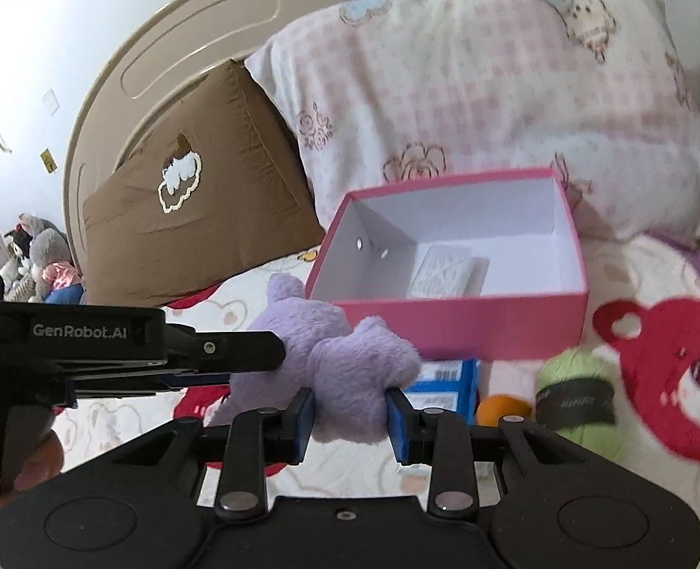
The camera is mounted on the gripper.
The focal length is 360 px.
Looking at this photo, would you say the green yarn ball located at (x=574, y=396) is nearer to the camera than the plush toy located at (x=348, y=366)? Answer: No
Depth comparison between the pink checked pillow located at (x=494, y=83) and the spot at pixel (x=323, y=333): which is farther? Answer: The pink checked pillow located at (x=494, y=83), by depth.
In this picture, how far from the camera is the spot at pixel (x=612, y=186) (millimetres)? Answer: About 359 mm from the camera.
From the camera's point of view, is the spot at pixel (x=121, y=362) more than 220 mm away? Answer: No
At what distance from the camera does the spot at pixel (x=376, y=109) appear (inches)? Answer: Maybe 18.3 in.
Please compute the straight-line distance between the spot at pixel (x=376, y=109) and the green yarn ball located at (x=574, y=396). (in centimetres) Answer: Approximately 42.4 cm.
